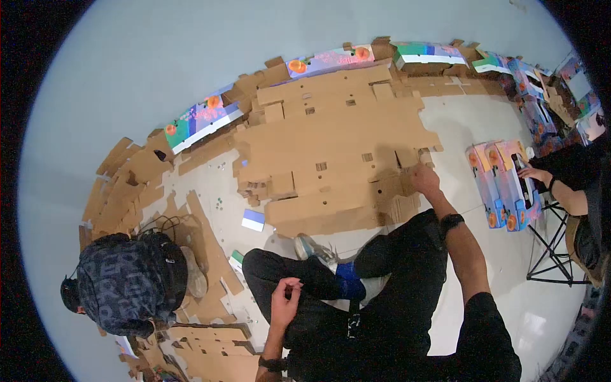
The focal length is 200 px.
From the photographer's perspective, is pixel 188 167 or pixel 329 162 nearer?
pixel 329 162

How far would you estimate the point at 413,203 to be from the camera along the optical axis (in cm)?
74.5

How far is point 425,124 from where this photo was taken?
0.845 metres

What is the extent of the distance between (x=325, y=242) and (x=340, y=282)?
0.185 meters

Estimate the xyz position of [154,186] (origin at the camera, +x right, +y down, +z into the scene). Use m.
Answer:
(-1.120, -0.106, 1.012)

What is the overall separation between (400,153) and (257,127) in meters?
0.603

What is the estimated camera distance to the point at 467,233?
0.345m

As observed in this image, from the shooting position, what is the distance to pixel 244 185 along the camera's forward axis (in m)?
0.762

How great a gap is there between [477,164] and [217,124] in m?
1.265

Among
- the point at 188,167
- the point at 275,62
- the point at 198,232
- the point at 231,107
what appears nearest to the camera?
the point at 275,62

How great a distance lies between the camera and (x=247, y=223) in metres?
0.855

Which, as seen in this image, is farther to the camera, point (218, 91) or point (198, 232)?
point (198, 232)

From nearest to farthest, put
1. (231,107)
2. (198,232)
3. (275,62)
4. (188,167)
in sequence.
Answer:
(275,62) < (231,107) < (198,232) < (188,167)

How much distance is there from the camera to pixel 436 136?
0.726 meters

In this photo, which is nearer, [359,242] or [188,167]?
[359,242]

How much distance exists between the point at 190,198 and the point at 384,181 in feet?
3.280

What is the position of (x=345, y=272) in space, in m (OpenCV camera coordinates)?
(0.107, 0.258, 0.682)

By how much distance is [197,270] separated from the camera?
0.807 meters

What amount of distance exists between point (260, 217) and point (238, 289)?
1.204 feet

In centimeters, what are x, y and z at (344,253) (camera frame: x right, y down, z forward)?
(11.5, 21.2, 78.2)

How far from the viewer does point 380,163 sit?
2.281ft

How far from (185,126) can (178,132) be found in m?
0.061

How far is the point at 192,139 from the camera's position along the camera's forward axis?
82.2 cm
